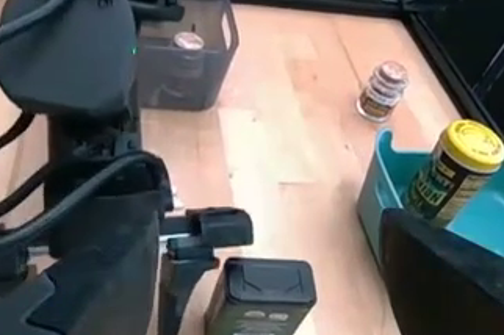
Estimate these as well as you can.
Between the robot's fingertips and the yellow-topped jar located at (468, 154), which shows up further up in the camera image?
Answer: The yellow-topped jar located at (468, 154).
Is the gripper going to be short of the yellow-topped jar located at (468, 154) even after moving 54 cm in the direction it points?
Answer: No.
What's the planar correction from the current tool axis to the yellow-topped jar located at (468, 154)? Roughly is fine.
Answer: 18 cm to the right; 9 cm down.
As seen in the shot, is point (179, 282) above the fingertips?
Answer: No.
